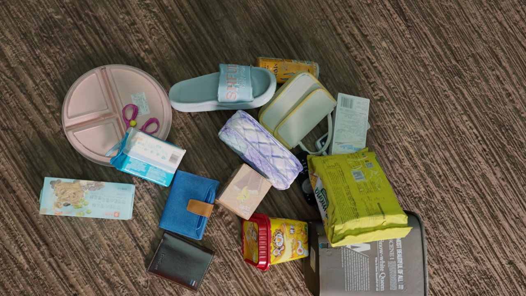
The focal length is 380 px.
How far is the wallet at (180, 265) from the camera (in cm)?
82.1
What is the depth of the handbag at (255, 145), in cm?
82.4
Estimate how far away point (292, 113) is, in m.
0.836
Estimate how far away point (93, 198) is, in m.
0.752
